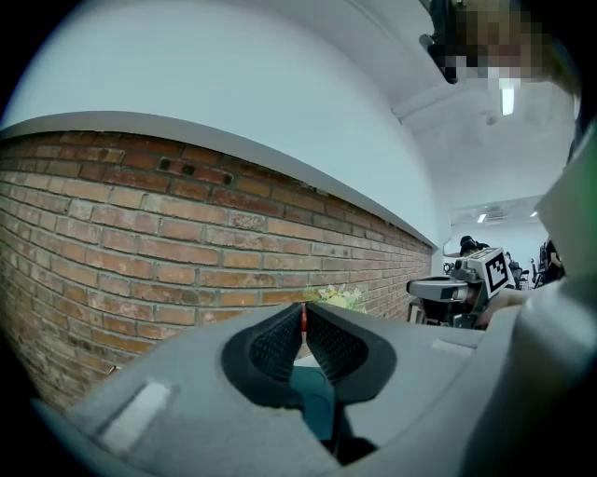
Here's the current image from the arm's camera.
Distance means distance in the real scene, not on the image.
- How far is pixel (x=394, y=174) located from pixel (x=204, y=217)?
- Roughly 97.9 cm.
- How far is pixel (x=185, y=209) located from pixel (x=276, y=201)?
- Roughly 28.4 cm.
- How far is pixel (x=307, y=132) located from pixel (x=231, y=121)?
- Roughly 22.8 cm.
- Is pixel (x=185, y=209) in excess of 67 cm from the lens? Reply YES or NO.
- NO.
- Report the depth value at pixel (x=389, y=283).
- Roughly 88.9 cm.
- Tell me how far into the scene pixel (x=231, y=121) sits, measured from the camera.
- Roughly 26.5 cm.
